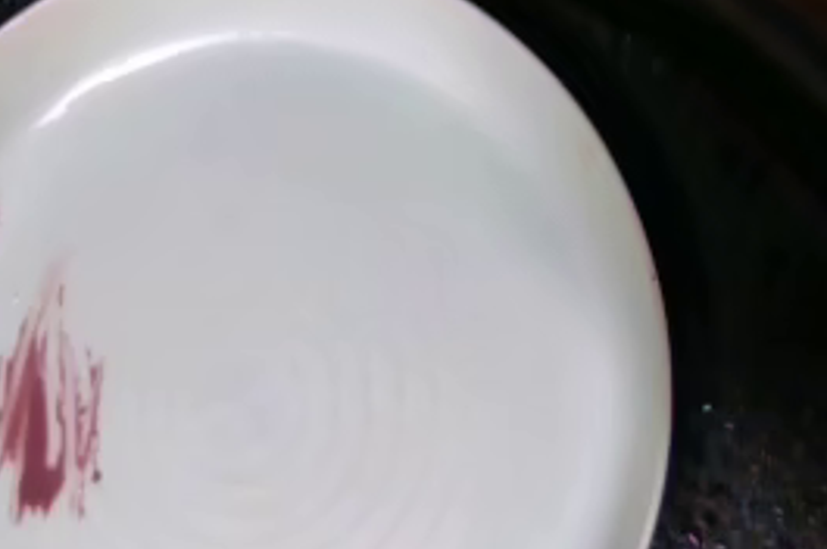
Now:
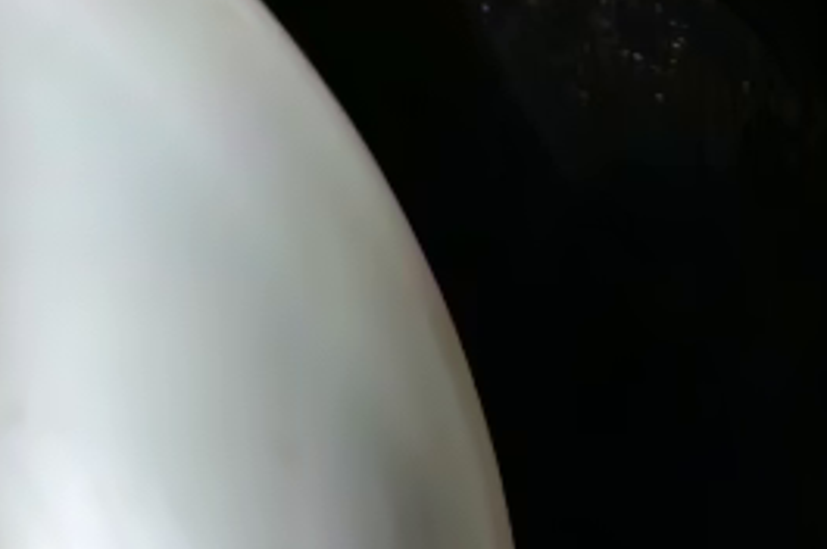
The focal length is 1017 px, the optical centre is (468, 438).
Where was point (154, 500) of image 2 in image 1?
[455, 384]
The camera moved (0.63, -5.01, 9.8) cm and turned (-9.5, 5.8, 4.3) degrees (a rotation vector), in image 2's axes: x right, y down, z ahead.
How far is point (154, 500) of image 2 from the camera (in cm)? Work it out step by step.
Same point in image 1: (455, 384)
Lens distortion: small
With the camera's turn undone = (455, 384) rotated by (9.5, -5.8, -4.3) degrees = (339, 216)
Parallax in y = 216 − 500 = -284 px
Pixels from centre = 216 − 438 = -222 px
Depth = (focal length × move down − pixels from centre × move ahead) / parallax = (1017 × (-5.01) − (-222) × 9.8) / (-284) = (-5095.17 − (-2175.6)) / (-284) = -2919.57 / (-284) = 10.3 cm
